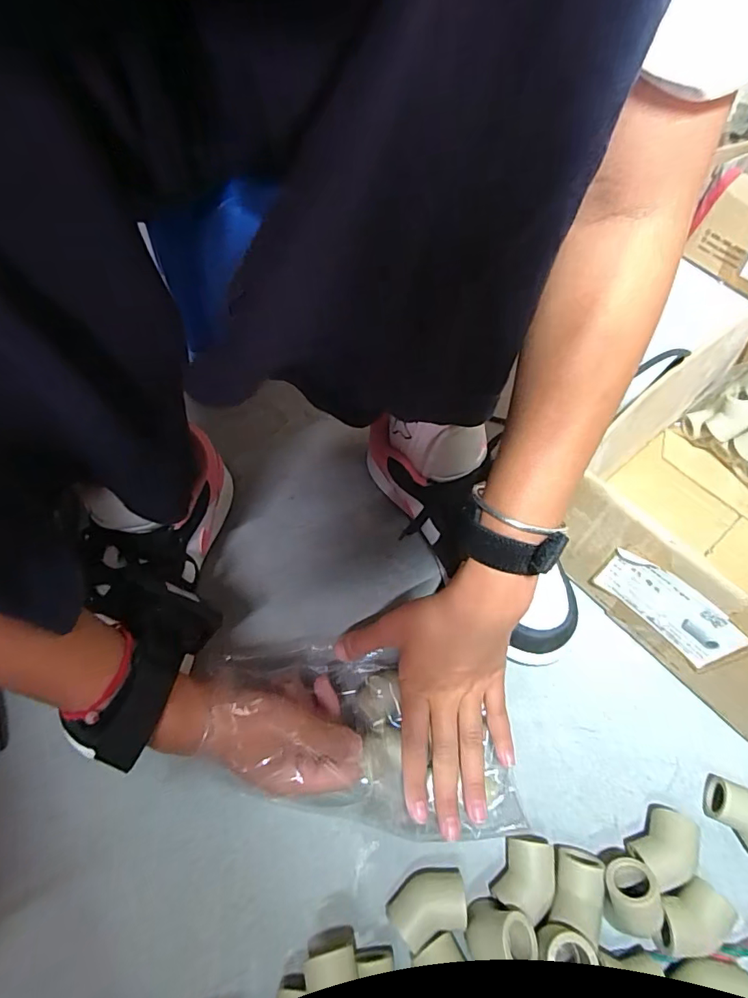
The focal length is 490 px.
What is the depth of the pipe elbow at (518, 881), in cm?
30.6
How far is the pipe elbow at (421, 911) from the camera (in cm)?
29.7
